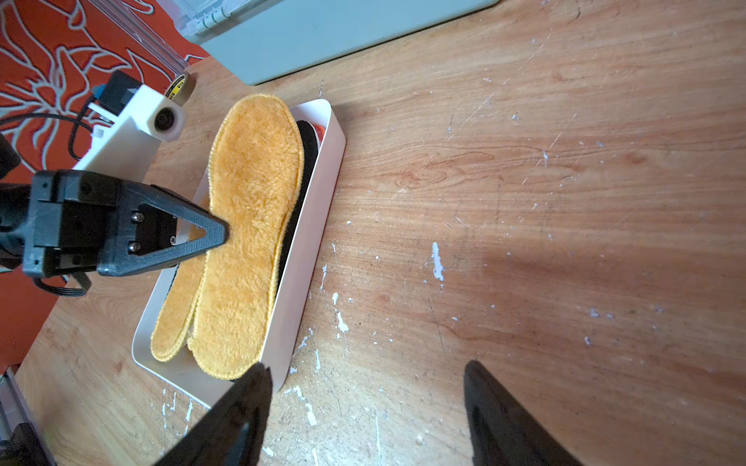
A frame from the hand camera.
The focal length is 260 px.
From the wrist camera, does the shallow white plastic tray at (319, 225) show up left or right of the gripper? left
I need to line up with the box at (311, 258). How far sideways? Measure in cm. left by 5.1 centimeters
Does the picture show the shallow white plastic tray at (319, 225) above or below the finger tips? above
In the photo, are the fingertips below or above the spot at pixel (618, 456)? above
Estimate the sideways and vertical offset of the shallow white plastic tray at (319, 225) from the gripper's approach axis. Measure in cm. left by 4.6 centimeters, down by 2.3 centimeters
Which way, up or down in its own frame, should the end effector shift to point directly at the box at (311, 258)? down
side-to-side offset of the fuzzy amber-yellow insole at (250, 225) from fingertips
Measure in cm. left by 10.1 centimeters
